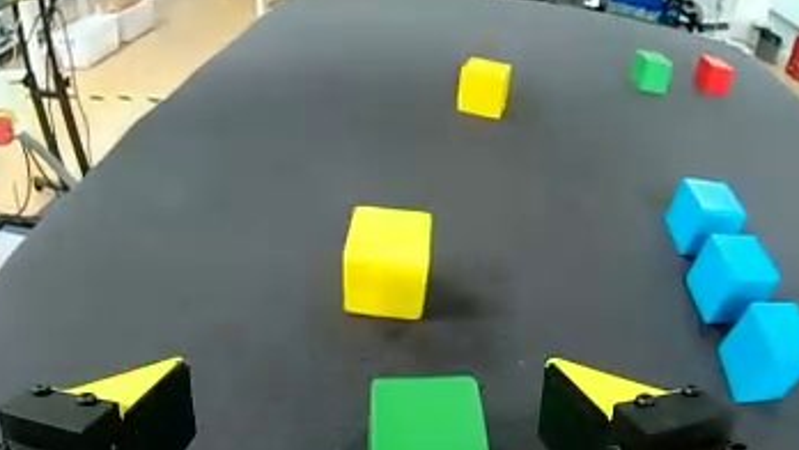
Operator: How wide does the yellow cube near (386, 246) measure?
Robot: 0.029 m
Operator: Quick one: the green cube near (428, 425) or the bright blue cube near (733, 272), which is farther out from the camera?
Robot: the bright blue cube
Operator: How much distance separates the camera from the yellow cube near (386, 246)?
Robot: 0.170 m
